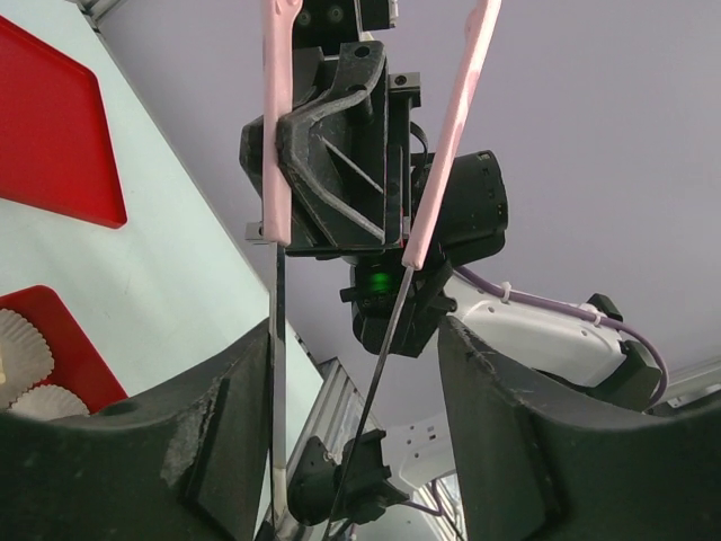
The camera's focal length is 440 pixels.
(1) What is the true 3D distance from point (19, 267) to point (332, 230)? No need to be exact.
Solution: The distance is about 14 inches.
(2) Depth estimate for point (332, 230), please. No need to be exact.
Solution: About 7 inches.
(3) Where along the depth axis is point (19, 267), counting from the camera? No need to be exact.
Solution: 15 inches from the camera.
(4) Distance from camera to point (472, 289): does it exceed 7.7 inches?
Solution: yep
(5) Please report the distance between the lens and point (406, 516). No need to be exact.
Solution: 29 inches or so.
(6) More than 5 inches between the camera and point (399, 301)?
Solution: yep
(7) Figure out whether point (43, 380) or point (357, 380) is nearer the camera.
Solution: Pretty sure it's point (43, 380).
